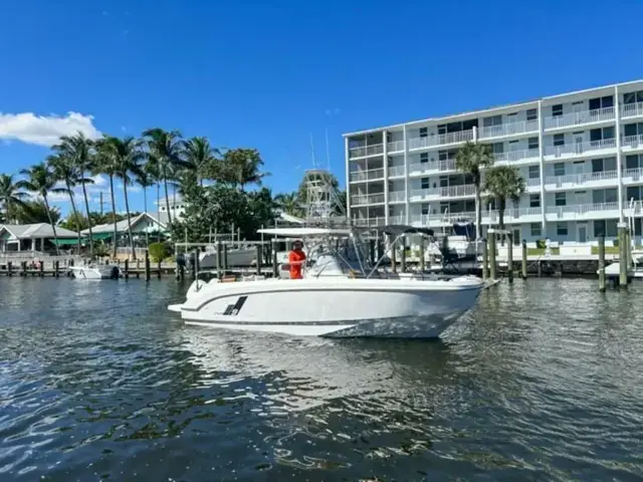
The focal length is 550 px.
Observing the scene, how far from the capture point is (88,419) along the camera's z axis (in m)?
8.38

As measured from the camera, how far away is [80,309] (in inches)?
928

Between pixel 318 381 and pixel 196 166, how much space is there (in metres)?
57.2

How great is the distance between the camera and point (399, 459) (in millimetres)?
6629

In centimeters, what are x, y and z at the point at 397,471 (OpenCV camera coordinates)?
(87, 265, 633)

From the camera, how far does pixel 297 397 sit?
9.20 m

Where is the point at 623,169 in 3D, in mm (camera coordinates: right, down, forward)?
(25939, -6172, 47375)

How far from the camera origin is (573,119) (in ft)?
163

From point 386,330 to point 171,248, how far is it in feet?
155

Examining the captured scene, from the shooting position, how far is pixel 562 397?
877cm

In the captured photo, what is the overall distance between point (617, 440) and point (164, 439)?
19.3 ft

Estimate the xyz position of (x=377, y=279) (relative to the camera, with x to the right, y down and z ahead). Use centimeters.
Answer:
(130, 90, 1286)

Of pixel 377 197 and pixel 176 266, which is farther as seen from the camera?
pixel 377 197

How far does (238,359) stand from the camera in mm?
12117

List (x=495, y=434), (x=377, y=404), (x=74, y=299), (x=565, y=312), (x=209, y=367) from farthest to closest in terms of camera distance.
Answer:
(x=74, y=299) > (x=565, y=312) > (x=209, y=367) > (x=377, y=404) > (x=495, y=434)

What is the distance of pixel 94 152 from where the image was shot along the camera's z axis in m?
67.7

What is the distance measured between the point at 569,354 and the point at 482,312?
775cm

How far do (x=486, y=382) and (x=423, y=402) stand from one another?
1.72m

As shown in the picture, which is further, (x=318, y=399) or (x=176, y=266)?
(x=176, y=266)

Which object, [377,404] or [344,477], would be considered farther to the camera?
[377,404]

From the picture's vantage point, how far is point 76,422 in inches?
325

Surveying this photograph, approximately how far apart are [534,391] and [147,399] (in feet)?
21.4

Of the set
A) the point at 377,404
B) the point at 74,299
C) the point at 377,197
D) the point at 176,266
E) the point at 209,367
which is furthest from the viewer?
the point at 377,197
